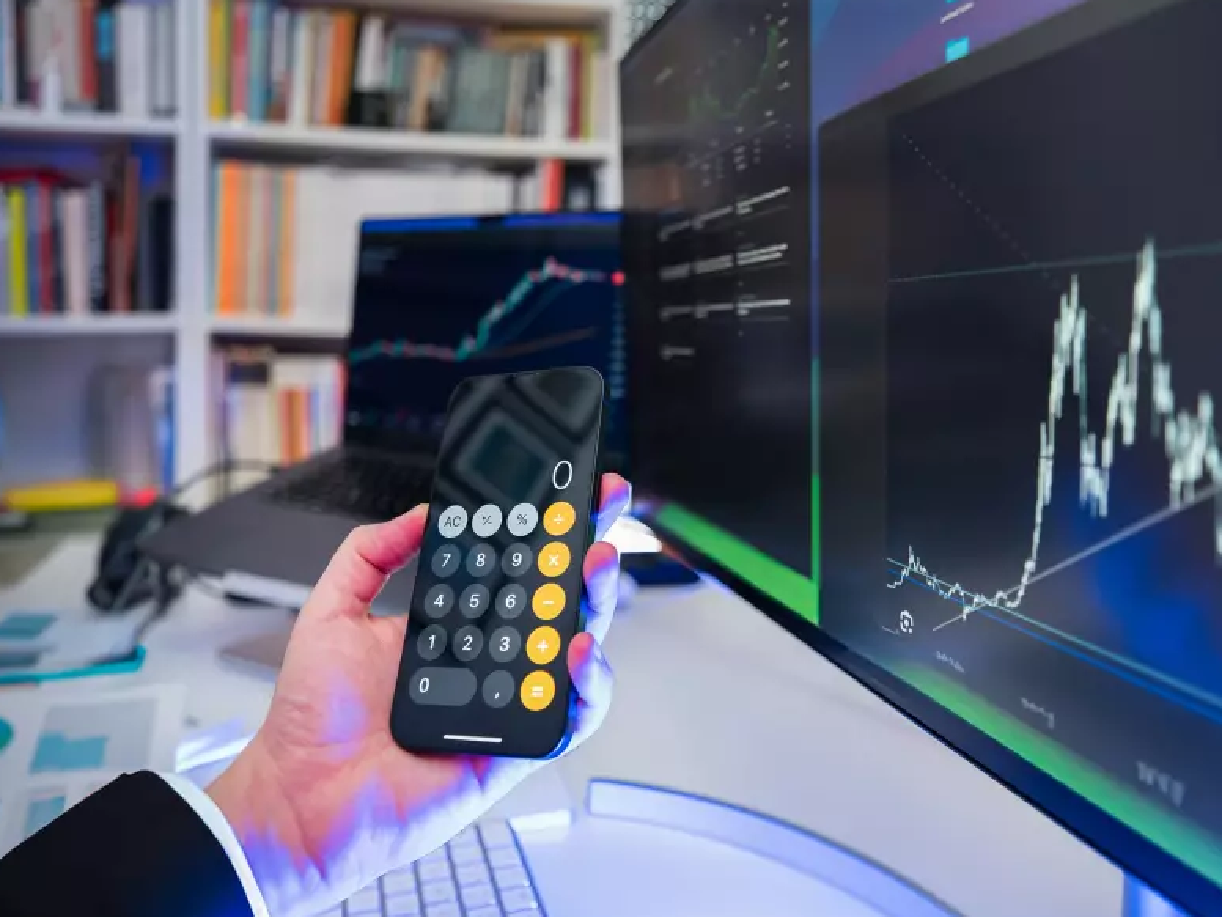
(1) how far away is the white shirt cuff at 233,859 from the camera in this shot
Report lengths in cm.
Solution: 40.6 cm.
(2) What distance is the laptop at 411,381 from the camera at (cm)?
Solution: 96.0 cm.
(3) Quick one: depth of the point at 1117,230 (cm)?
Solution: 34.3 cm.
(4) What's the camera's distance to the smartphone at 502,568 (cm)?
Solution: 48.3 cm.
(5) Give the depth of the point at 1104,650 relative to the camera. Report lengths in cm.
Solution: 35.4 cm.
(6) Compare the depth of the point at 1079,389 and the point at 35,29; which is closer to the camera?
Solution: The point at 1079,389.
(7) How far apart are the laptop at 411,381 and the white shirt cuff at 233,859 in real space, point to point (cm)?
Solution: 59.4 cm.
